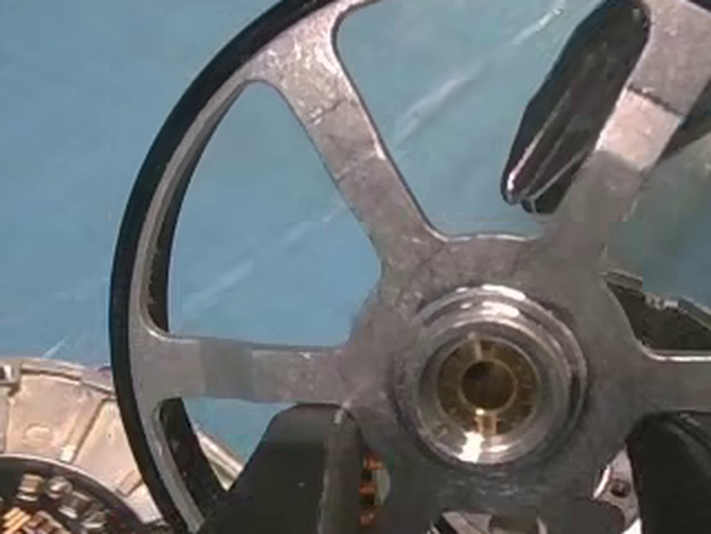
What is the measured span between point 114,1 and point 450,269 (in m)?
0.30

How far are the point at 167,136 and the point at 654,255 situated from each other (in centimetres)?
16.2

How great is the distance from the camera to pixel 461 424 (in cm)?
8.8

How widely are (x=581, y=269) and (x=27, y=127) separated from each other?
0.25m

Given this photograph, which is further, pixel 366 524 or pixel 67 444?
pixel 67 444

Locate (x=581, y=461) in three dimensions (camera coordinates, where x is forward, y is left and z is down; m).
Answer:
(0.085, -0.023, 0.020)

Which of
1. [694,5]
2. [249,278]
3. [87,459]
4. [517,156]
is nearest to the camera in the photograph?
[694,5]

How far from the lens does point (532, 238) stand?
0.09 metres

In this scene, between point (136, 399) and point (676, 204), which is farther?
point (676, 204)

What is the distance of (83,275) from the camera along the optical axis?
240 millimetres

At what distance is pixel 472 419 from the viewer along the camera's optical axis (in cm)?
8.8

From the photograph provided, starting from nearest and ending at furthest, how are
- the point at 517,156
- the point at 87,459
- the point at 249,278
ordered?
the point at 87,459 → the point at 517,156 → the point at 249,278

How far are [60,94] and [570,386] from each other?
262mm

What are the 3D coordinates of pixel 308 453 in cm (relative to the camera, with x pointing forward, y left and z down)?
(7.9, 0.4, 1.7)

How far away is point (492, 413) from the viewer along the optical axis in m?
0.09

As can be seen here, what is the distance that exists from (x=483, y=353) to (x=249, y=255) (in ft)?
0.52

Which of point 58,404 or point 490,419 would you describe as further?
point 58,404

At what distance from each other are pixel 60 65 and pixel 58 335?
0.13m

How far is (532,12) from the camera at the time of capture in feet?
1.04

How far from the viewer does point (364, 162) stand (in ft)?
0.29

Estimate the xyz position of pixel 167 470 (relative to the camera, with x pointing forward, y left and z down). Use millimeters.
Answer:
(96, 21, 23)

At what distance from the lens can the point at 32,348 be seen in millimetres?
222

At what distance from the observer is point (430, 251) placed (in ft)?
0.29
